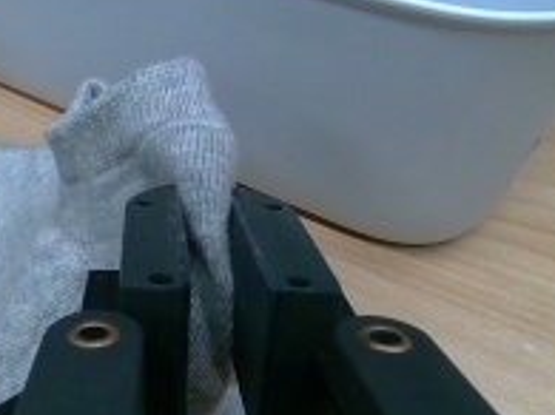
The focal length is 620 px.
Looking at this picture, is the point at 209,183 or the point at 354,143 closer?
the point at 209,183

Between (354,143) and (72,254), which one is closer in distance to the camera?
(72,254)

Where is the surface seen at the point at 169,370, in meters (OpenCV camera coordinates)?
(-0.013, 0.019, 0.072)

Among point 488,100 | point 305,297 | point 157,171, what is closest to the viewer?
point 305,297

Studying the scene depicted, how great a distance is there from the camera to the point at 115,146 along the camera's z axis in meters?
0.10

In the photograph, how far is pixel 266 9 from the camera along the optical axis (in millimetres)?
147

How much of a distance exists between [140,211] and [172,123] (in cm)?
1.6

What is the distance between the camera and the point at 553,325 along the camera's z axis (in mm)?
181

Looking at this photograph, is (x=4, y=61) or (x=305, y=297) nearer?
(x=305, y=297)

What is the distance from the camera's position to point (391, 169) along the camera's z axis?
0.547 ft

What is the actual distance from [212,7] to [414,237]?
0.279ft

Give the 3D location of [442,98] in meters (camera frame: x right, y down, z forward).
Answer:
(0.035, -0.024, 0.147)

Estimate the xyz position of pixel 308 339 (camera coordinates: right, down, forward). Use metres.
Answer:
(0.003, 0.015, 0.073)

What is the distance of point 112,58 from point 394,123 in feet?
0.28

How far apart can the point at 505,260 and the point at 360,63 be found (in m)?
0.08

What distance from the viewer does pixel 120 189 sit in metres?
0.10

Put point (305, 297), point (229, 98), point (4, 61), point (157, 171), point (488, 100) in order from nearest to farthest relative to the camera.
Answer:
point (305, 297), point (157, 171), point (488, 100), point (229, 98), point (4, 61)

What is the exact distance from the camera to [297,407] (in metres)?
0.08

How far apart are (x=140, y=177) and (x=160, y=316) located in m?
0.04

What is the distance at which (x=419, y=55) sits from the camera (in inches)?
5.51

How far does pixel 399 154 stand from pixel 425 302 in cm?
4.4

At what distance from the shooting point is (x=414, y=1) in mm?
132

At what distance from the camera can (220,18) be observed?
0.15 meters
